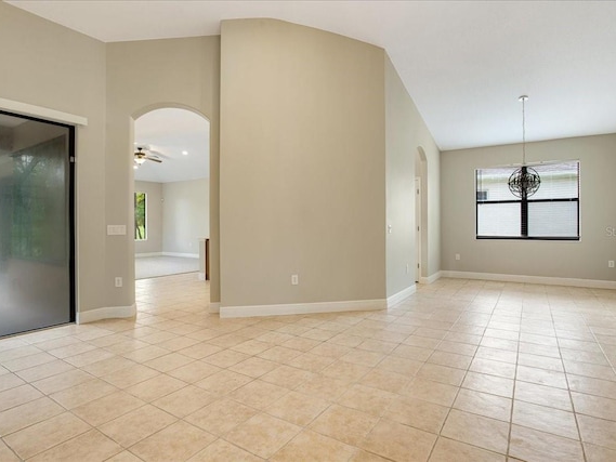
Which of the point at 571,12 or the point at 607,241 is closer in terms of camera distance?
the point at 571,12

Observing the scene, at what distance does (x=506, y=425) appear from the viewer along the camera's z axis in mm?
1775

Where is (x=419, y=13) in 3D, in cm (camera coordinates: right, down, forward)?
(112, -219, 333)

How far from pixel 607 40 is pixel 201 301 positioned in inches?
228

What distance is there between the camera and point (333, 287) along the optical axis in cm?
412

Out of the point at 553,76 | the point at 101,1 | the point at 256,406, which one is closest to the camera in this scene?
the point at 256,406

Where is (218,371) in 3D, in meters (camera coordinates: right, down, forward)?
(-0.67, 1.05, 2.49)

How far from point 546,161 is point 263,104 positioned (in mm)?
5954

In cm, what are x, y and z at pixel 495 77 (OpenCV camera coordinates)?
(250, -205, 439)

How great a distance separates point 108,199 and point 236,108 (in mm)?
1877

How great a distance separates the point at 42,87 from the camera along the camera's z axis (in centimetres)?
354

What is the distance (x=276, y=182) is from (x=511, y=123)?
4.62 m

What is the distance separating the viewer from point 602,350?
292cm

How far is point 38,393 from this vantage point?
2.21 meters

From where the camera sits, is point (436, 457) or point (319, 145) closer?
point (436, 457)

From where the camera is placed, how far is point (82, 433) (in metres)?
1.75

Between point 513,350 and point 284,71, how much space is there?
12.4 feet

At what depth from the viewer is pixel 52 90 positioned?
11.8ft

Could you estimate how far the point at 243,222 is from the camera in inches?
154

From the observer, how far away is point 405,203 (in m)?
5.13

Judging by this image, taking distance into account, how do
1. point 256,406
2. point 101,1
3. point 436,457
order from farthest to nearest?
point 101,1, point 256,406, point 436,457

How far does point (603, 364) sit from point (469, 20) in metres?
3.37

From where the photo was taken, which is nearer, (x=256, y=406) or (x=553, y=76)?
(x=256, y=406)
